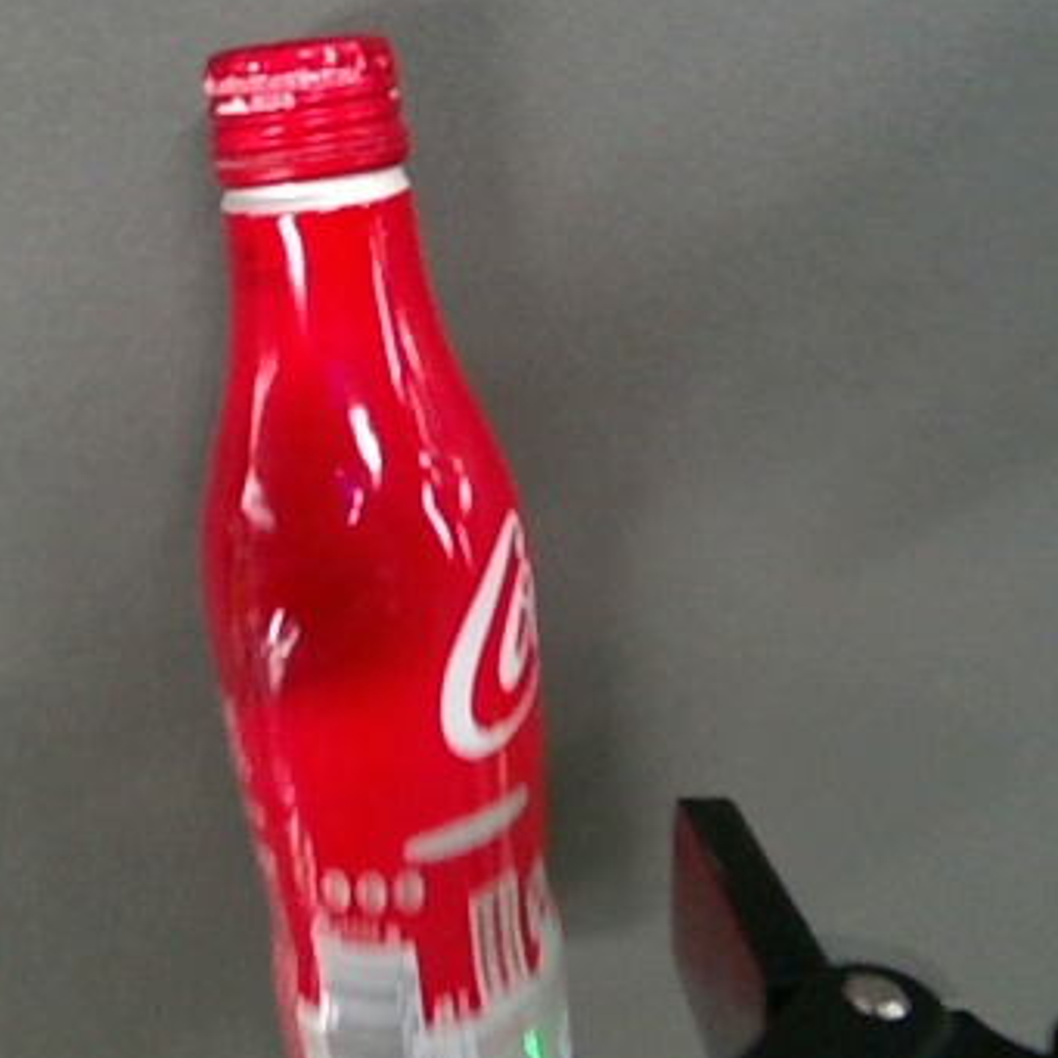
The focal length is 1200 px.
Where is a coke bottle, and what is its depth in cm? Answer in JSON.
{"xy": [364, 547], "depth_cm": 16.2}
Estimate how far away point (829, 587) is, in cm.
21.9
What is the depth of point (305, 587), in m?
0.164
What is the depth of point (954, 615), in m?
0.222
